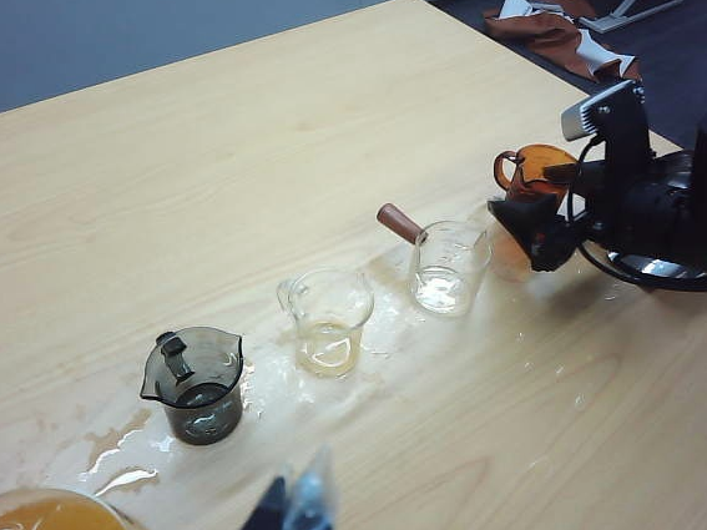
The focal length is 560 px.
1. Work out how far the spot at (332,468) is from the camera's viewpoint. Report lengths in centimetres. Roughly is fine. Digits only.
37
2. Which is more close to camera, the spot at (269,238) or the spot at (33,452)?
spot at (33,452)
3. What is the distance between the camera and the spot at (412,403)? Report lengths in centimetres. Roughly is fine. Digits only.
41
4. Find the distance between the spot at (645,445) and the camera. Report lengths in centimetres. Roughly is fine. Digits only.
40
